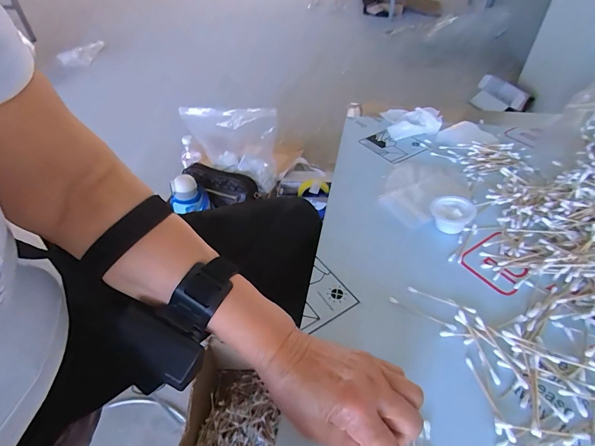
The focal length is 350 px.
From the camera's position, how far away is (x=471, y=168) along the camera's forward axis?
546 mm

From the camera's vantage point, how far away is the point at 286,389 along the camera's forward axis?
261 mm

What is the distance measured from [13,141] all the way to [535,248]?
0.52m

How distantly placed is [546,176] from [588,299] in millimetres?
223

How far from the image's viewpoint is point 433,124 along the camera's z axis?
0.62 meters

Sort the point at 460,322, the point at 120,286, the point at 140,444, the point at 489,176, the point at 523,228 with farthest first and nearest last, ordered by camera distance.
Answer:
the point at 140,444, the point at 489,176, the point at 523,228, the point at 460,322, the point at 120,286

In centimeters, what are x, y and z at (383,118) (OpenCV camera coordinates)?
(17.0, -20.6, 68.5)

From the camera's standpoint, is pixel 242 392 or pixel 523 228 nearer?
pixel 523 228

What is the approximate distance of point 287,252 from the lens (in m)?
0.48

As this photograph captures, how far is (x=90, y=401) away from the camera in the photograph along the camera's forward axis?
0.34 metres

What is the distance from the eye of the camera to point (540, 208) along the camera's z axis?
0.45 meters

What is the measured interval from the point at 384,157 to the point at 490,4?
2.35 metres

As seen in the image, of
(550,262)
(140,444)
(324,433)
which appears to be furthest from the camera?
(140,444)

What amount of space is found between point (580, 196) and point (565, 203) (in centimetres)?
1.6

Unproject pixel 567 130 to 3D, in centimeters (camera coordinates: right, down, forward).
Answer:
(42.8, -14.6, 55.0)

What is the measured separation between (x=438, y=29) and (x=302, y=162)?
197.0cm

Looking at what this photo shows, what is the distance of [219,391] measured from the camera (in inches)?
29.25

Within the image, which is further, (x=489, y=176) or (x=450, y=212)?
(x=489, y=176)

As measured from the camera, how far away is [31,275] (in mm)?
275

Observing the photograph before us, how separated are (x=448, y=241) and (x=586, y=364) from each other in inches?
7.10

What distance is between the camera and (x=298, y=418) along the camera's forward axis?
0.843 ft

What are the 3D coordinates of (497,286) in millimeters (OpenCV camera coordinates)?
(228, 73, 397)
